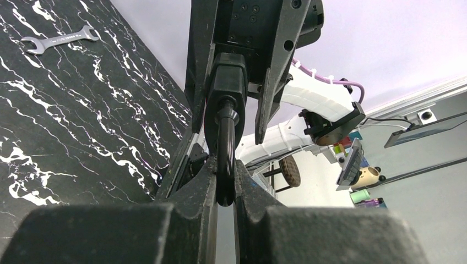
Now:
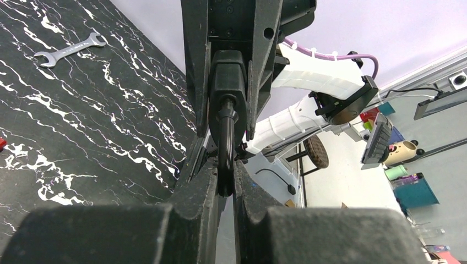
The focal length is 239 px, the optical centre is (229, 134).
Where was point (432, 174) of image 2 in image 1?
[391, 200]
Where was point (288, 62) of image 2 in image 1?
[292, 78]
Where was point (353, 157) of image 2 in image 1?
[321, 178]
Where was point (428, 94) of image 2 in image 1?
[402, 125]
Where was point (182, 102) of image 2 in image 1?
[169, 108]
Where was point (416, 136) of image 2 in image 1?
[379, 163]
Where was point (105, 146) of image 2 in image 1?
[88, 145]
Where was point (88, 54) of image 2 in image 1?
[80, 47]
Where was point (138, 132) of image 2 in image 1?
[124, 133]
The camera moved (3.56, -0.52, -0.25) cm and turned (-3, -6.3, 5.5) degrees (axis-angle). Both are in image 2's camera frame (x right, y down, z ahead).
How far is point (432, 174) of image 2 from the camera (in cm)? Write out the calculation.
Same point in image 1: (391, 200)
Lens distortion: small
Without the rotation = (391, 200) rotated by (3, 6.3, -5.5) degrees = (436, 174)
Parallax in x = 436 − 432 = 4 px, too small to triangulate
Estimated depth ≈ 239.3 cm
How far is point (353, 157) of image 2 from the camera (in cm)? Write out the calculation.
Same point in image 1: (321, 178)
Lens distortion: small
Without the rotation = (321, 178) rotated by (3, 6.3, -5.5) degrees = (355, 156)
Parallax in x = 355 − 353 = 2 px, too small to triangulate
Estimated depth ≈ 266.8 cm
